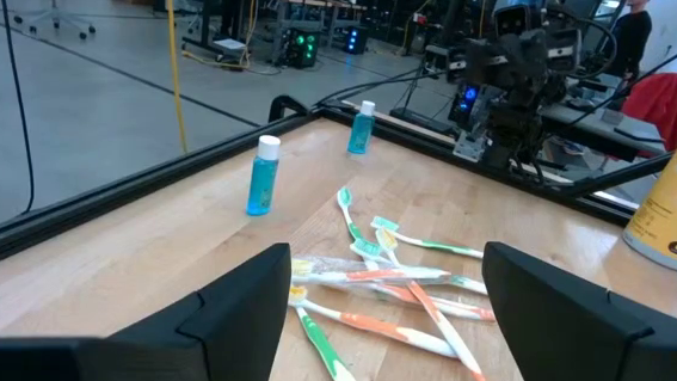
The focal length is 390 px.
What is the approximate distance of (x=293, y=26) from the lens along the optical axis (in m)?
4.926

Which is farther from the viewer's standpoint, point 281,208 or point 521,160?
point 521,160

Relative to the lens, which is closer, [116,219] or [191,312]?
[191,312]

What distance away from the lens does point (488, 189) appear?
683 mm

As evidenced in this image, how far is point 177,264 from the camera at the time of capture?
35.1 cm

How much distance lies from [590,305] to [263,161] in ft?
1.236

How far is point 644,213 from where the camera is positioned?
594 mm

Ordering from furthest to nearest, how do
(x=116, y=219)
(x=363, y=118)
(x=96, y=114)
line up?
(x=96, y=114) → (x=363, y=118) → (x=116, y=219)

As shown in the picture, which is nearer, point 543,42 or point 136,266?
point 136,266

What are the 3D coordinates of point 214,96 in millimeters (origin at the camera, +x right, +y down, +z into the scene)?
(-1096, -834, 3436)

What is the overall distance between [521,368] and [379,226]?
0.372 metres

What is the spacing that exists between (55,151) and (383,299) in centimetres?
232.4

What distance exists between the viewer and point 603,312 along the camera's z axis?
0.064m

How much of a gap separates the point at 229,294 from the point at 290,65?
5372 millimetres

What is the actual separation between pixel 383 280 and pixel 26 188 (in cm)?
199.6

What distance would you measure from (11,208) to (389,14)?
4.794 metres

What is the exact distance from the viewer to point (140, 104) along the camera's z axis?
9.428ft

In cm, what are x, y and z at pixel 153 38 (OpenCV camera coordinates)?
(-222.1, -182.1, 466.0)

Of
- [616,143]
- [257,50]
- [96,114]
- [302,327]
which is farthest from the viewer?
[257,50]

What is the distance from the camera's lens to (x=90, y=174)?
1.945m

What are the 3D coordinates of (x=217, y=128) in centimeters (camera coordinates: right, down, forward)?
(-87.9, -45.3, 284.1)

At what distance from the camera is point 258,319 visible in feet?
0.264

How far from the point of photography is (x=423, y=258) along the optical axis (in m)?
0.449
